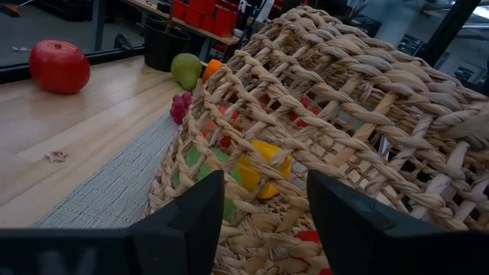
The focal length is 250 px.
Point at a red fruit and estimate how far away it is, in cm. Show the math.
Pixel: (58, 61)
Edges: (59, 41), (59, 93)
Apparent size = 93 - 41 = 52 px
Actual size: about 8.2 cm
Depth = focal length * actual size / apparent size = 250 * 8.2 / 52 = 39.4 cm
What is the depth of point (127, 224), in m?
0.25
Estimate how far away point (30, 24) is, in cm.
313.1
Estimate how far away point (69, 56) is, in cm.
38.4
